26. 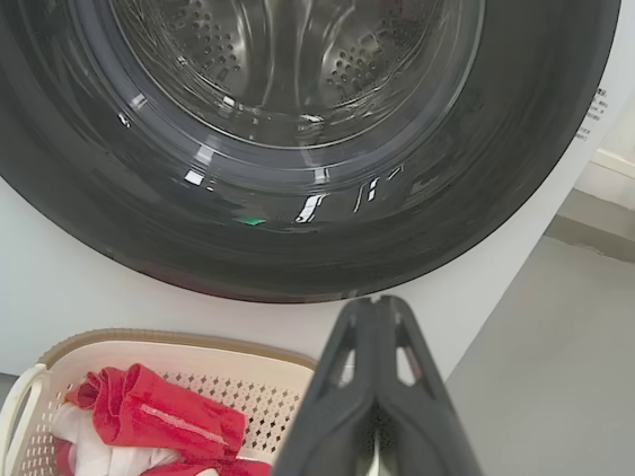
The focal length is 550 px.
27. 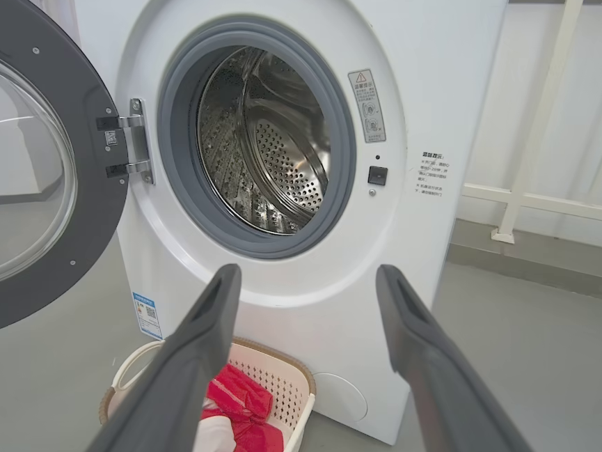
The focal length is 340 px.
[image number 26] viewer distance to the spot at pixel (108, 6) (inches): 17.6
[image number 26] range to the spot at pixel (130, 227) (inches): 18.9
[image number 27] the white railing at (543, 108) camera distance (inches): 41.3
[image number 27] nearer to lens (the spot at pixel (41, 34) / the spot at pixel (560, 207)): spot at pixel (41, 34)
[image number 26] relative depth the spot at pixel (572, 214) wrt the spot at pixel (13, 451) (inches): 40.5
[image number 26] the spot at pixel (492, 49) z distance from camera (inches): 16.2
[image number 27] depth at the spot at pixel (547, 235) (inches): 49.9
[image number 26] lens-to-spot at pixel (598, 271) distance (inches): 55.0
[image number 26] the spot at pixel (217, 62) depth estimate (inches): 19.0
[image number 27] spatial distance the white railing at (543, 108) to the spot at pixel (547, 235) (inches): 19.1
